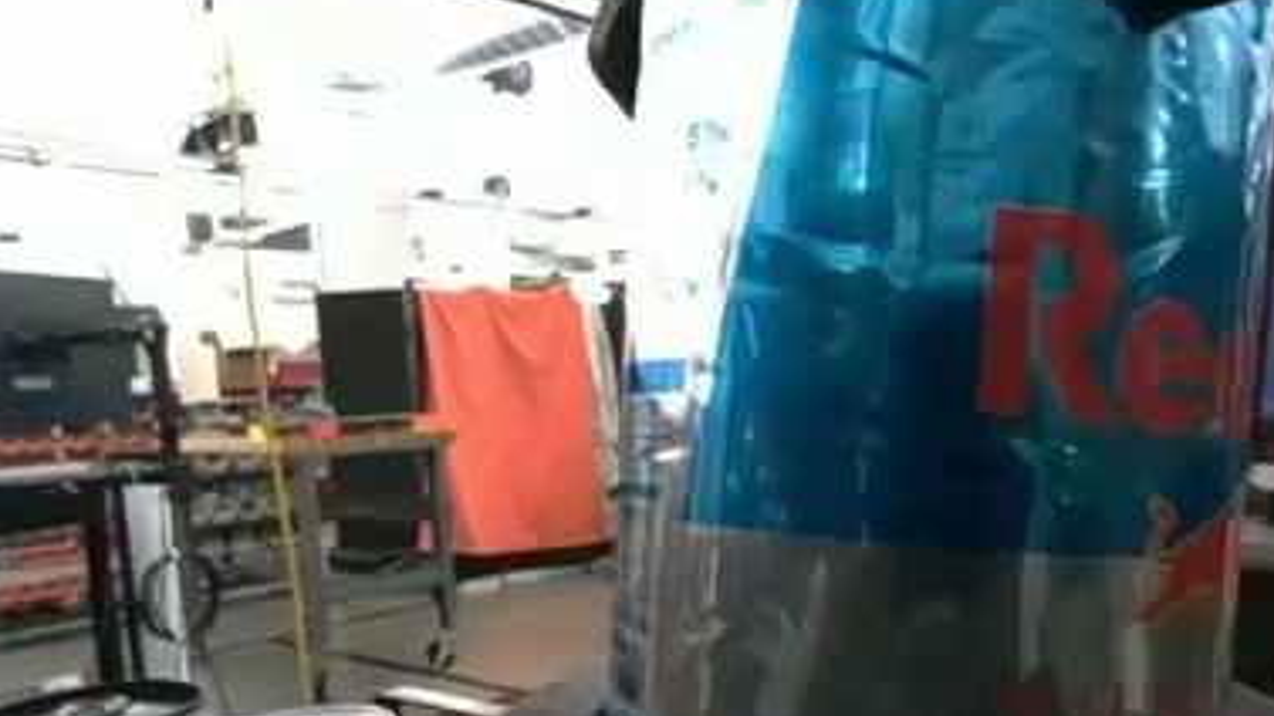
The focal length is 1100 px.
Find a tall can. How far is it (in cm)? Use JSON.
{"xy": [941, 352], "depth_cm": 7.2}
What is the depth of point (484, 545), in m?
5.17
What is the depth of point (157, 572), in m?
3.17
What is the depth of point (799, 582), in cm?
7.5
